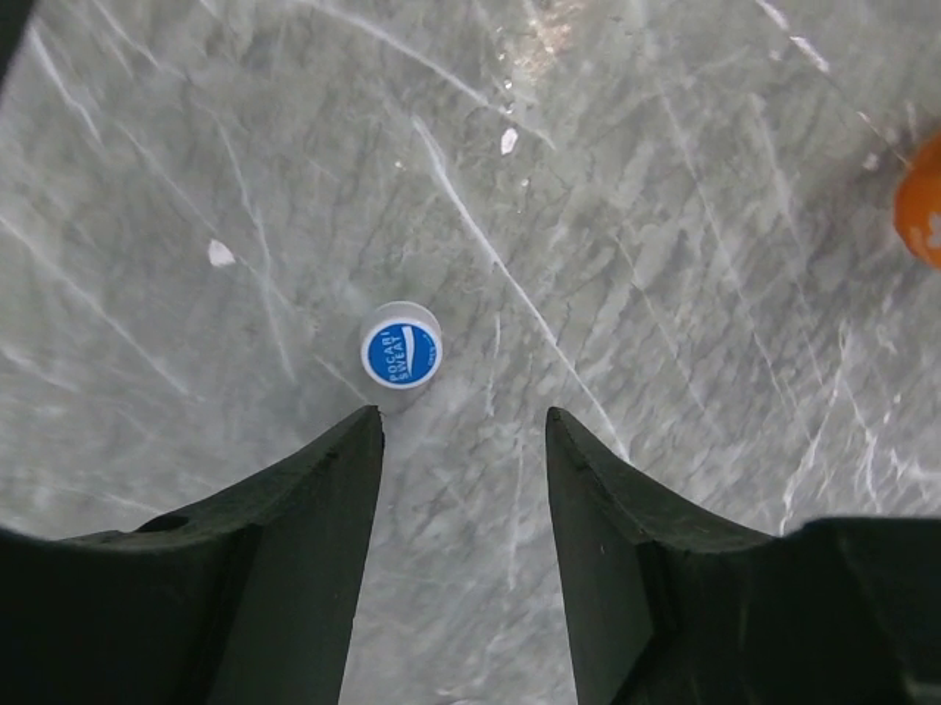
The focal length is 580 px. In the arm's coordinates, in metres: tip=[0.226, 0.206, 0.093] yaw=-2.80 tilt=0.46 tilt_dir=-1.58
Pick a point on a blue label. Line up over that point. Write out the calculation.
Blue label: at (403, 351)
Spot straight below the gripper: (436, 318)
Offset right in the picture: about -0.013 m
Offset up in the picture: about -0.009 m
Picture right, in the arm's axes = (cos(yaw), sin(yaw)) = (cos(-2.80), sin(-2.80)) = (-0.942, -0.335)
Picture up, in the arm's axes = (-sin(yaw), cos(yaw)) = (0.335, -0.942)
Move = offset right * picture right + offset up * picture up = -0.013 * (-0.942, -0.335) + (-0.009) * (0.335, -0.942) = (0.009, 0.013) m
Goal = tip + move = (0.226, 0.206) + (0.009, 0.013) = (0.235, 0.219) m
Length of the move = sqrt(0.009^2 + 0.013^2) = 0.016 m
Lined up before the move (within 0.02 m)? 0.016 < 0.02, so yes
